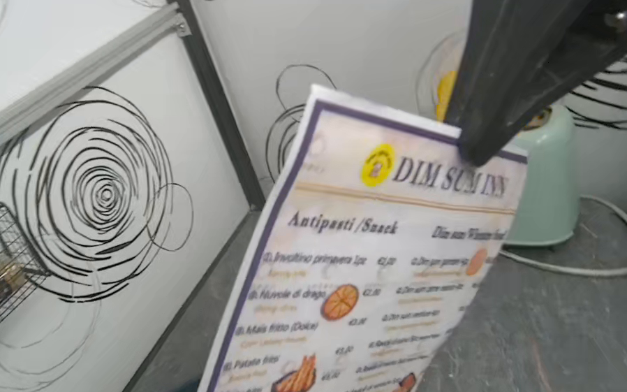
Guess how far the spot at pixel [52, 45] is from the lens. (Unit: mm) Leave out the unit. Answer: 630
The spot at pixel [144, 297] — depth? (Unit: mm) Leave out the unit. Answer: 787
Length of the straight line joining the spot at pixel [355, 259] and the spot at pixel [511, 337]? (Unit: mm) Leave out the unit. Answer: 521
